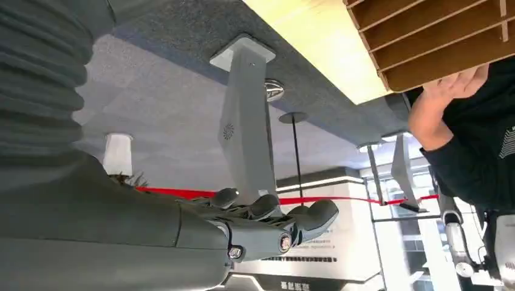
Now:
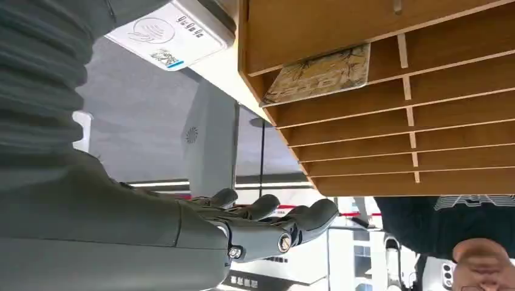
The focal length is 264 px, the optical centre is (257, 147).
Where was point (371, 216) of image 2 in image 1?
[420, 200]
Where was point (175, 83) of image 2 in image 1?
[204, 90]
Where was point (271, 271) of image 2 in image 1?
[321, 272]
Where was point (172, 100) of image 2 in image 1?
[203, 108]
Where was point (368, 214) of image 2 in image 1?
[417, 198]
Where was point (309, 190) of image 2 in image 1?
[346, 184]
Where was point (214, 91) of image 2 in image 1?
[244, 86]
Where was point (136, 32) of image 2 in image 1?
out of view
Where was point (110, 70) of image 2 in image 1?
[144, 87]
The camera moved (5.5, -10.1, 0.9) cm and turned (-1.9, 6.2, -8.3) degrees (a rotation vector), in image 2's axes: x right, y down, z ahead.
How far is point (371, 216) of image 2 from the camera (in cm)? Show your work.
In image 1: (420, 200)
Lens distortion: small
With the camera's turn undone = (420, 200) rotated by (1.9, -6.2, 8.3) degrees = (374, 208)
Parallax in y = 208 - 216 = -8 px, too small to triangulate
Estimated depth ≈ 325.3 cm
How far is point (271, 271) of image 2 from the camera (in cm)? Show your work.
In image 1: (321, 272)
Lens distortion: small
With the camera's turn undone = (321, 272) rotated by (1.9, -6.2, 8.3) degrees = (273, 265)
Parallax in y = 265 - 271 = -6 px, too small to triangulate
Estimated depth ≈ 501.2 cm
